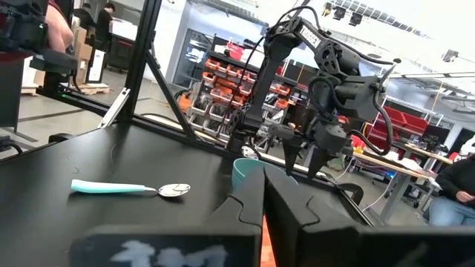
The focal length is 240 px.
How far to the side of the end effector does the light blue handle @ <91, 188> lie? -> 24.5 cm left
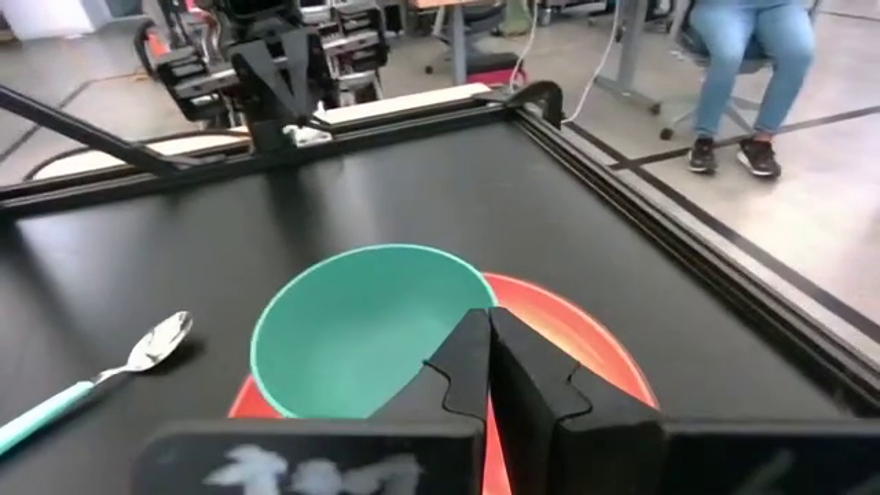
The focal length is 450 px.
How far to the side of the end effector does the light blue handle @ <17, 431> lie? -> 30.7 cm left
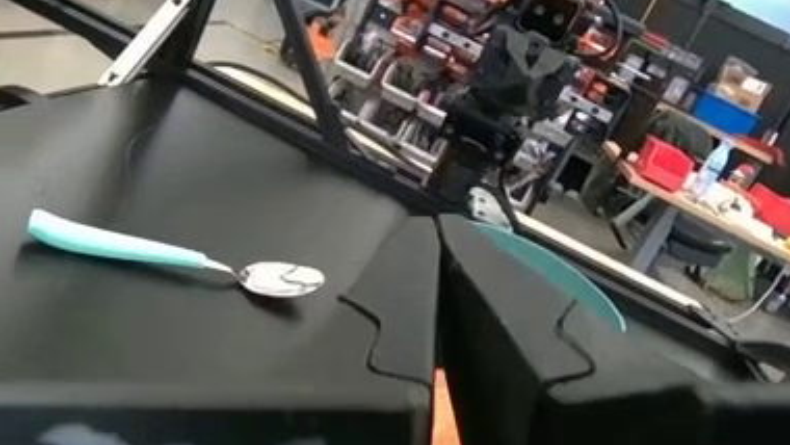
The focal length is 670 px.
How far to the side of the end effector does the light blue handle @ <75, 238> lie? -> 18.7 cm left
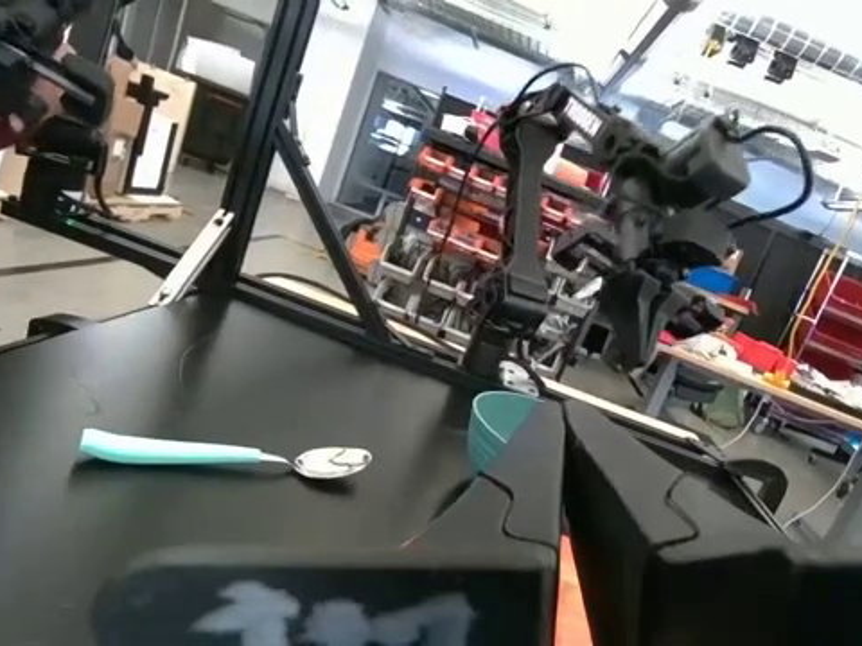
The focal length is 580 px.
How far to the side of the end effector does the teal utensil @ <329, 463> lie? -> 14.4 cm left
